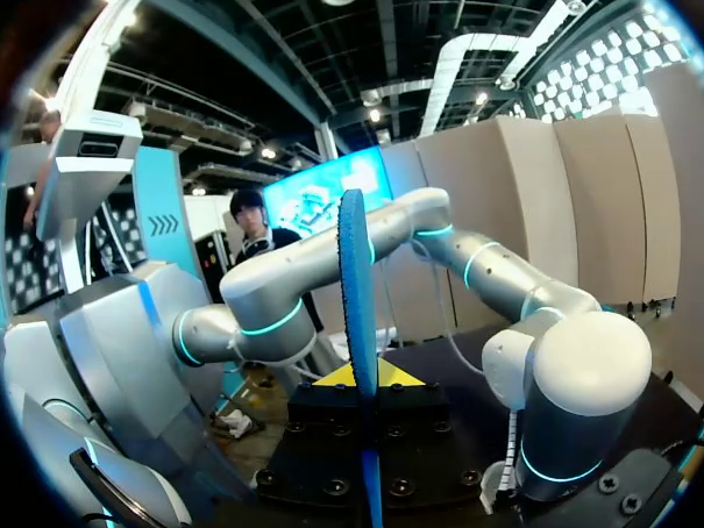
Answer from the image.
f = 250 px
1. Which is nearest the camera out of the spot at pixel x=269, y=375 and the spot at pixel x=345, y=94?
the spot at pixel x=269, y=375
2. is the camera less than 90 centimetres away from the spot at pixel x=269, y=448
no
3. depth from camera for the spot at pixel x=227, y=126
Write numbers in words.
three hundred fifty-eight centimetres
